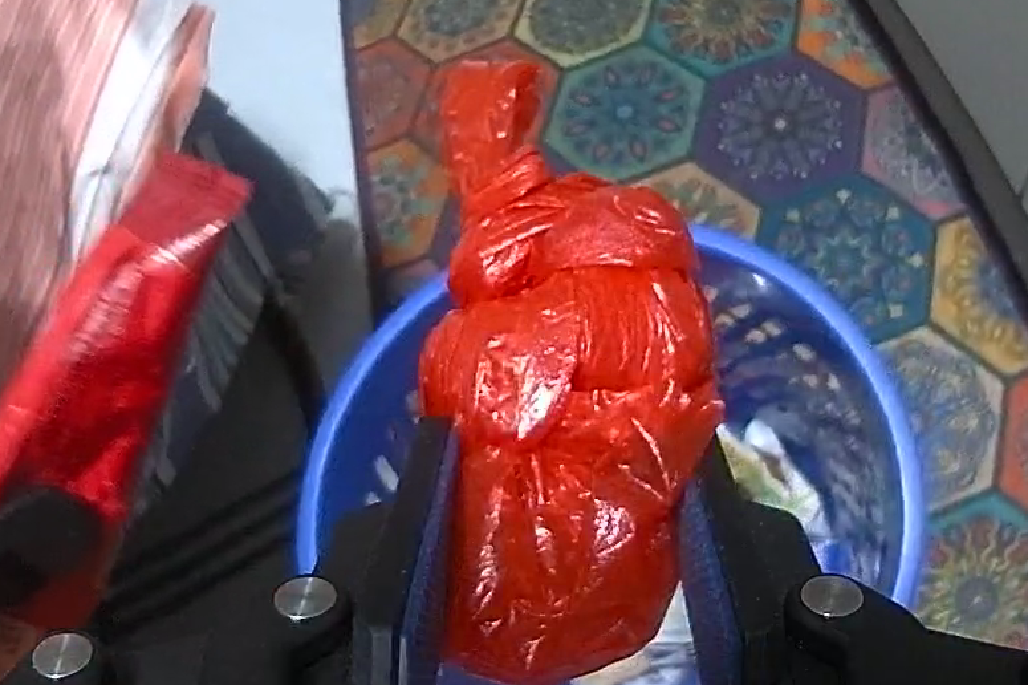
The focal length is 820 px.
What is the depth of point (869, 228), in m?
0.571
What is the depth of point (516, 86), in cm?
15.6
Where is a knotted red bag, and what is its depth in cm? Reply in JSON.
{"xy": [568, 417], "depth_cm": 11.2}
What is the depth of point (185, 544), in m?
0.558
